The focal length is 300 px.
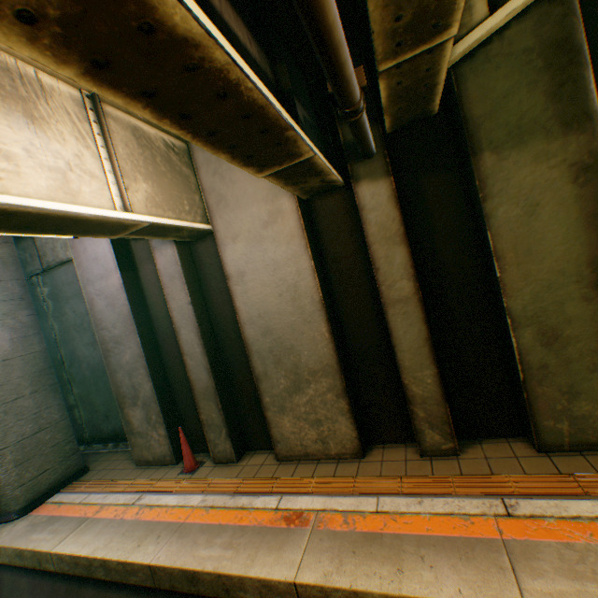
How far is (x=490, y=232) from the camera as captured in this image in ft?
12.1

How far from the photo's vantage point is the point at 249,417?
5.70 m

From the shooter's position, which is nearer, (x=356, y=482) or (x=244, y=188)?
(x=356, y=482)

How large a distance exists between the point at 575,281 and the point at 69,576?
8.00 metres

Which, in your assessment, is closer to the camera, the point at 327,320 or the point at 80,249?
the point at 327,320

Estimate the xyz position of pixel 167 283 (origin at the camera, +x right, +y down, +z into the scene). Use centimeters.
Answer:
(-239, -28, 543)

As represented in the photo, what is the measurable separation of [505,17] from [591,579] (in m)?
5.09

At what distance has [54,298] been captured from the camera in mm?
7789

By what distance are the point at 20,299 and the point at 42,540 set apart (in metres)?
4.54

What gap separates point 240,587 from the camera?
10.8 feet

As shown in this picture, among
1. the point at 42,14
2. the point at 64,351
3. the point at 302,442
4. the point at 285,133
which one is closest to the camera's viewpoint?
the point at 42,14

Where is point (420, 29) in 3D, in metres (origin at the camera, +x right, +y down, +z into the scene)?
(0.95, -2.12, 2.35)

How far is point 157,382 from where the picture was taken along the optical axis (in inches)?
236

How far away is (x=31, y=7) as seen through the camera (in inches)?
42.6

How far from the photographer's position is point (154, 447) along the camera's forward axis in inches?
242

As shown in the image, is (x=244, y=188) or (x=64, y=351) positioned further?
(x=64, y=351)

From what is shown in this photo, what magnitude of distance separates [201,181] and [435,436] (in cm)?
532

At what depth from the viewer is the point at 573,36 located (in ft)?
10.6

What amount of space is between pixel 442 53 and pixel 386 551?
16.1 ft

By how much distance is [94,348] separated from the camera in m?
7.59

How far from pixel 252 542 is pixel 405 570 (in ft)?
5.94

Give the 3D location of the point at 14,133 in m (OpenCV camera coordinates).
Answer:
(-2.62, -1.53, 2.75)

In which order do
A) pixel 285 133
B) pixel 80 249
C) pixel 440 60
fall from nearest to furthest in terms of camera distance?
pixel 285 133 < pixel 440 60 < pixel 80 249
